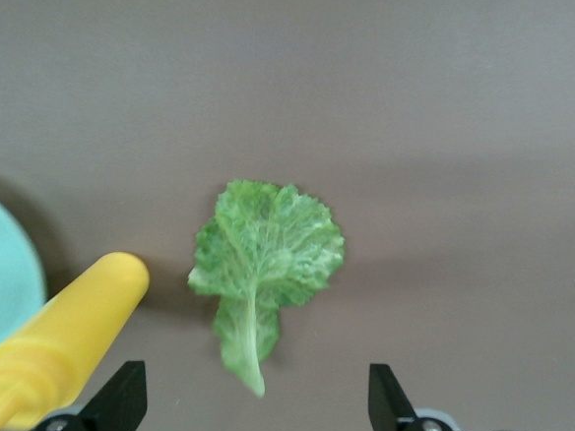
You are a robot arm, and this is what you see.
Q1. How much does the wrist need to advance for the fingertips to be even with the yellow squeeze bottle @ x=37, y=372 in cm?
A1. About 1.7 cm, forward only.

Q2. What is the two-direction offset between the gripper axis and the lettuce leaf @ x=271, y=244 in cm?
A2. Correction is 0.1 cm to the right and 3.5 cm up.

Q3. How far apart are the fingertips and the mint-green plate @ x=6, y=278 in cm?
A3. Looks like 26.9 cm.

Q4. Tell me the sideways offset of the yellow squeeze bottle relative to the end effector. In cm, please.
A4. My estimate is 10.8 cm to the left.

Q5. How much do I need to move up or down, in my own frame, to center the gripper on the yellow squeeze bottle in cm?
A5. Moving 0.8 cm down aligns it.

Q6. How much farther forward along the gripper's pointing direction is the lettuce leaf than the fingertips in cm?
A6. 14.3 cm.

